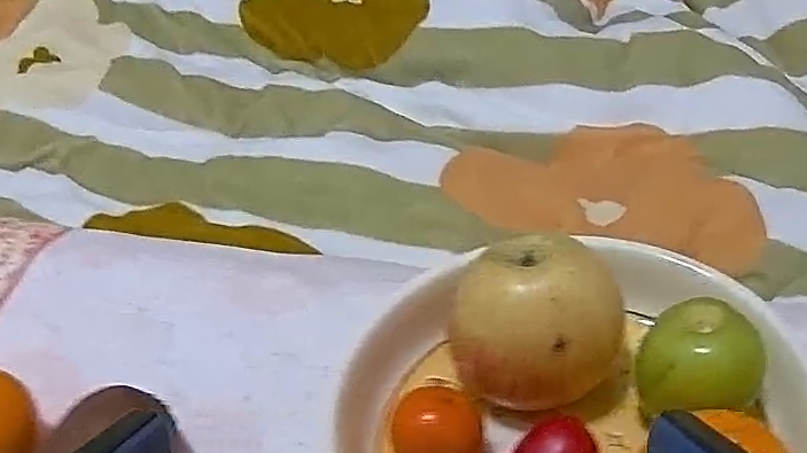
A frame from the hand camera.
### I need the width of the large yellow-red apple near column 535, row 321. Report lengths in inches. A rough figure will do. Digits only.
3

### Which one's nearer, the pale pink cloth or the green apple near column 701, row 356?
green apple

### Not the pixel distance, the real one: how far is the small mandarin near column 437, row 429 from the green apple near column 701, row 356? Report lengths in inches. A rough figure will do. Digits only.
4

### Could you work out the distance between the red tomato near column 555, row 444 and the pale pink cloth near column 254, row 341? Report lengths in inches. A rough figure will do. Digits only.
6

